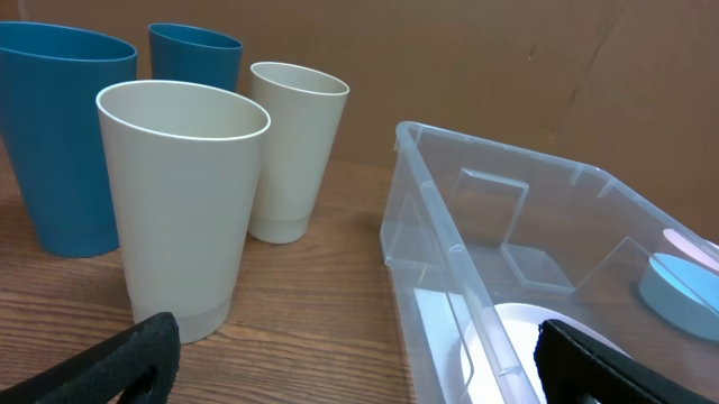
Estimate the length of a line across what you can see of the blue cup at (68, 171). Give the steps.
True size ≈ 18.0 cm
Edges: (68, 27), (68, 256)
Size in the image = 256 - 27 = 229 px
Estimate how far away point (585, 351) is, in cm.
7.6
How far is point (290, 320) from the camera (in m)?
0.30
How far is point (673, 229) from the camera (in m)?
0.36
